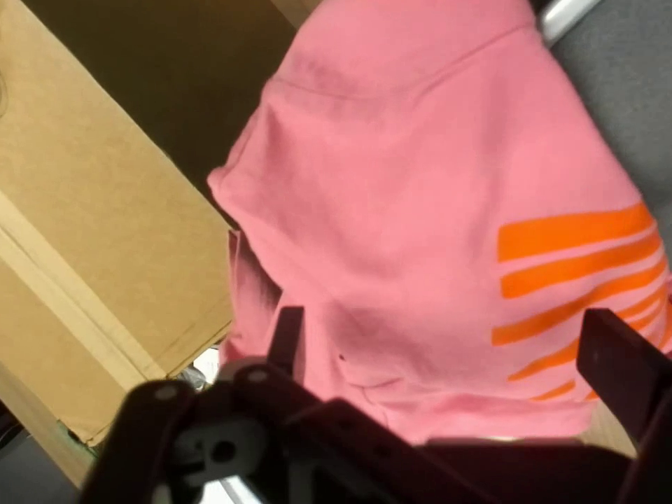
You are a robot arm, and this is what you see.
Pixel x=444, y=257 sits 15.2 cm from the camera.
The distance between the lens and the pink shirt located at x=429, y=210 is 15.0 cm.
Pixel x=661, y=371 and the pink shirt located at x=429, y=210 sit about 7.1 cm from each other.
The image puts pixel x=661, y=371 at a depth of 12.2 cm.
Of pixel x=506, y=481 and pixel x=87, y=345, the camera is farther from pixel x=87, y=345.
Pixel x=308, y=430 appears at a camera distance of 9.0 cm.
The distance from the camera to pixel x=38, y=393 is 52.0 cm.
